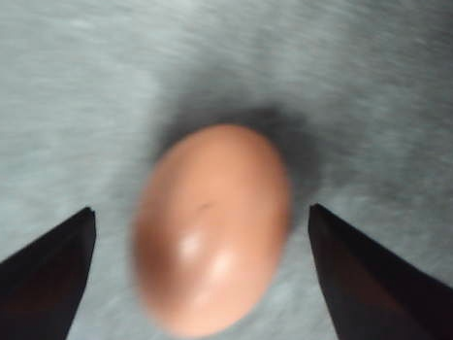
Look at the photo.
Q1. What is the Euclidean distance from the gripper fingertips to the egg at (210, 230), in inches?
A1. approx 0.5 in

